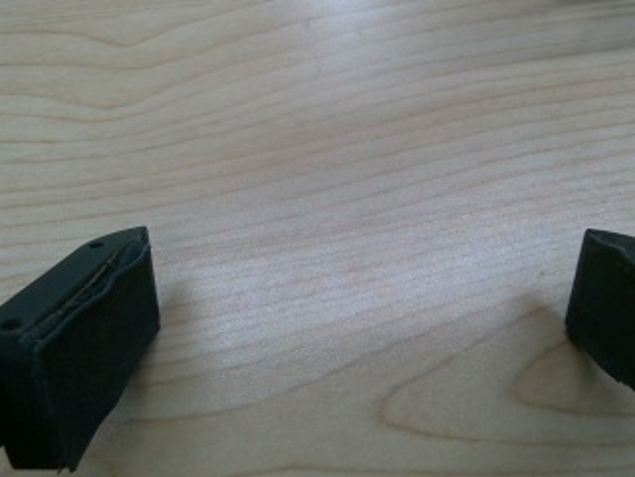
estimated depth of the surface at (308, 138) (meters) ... 0.119
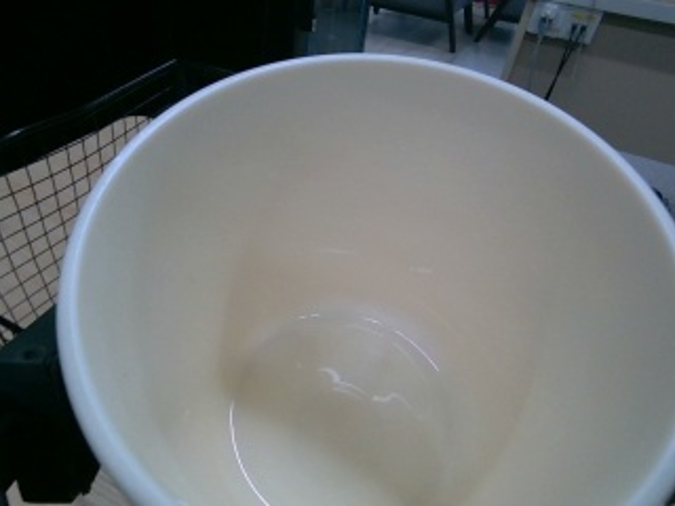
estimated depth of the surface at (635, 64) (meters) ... 1.345
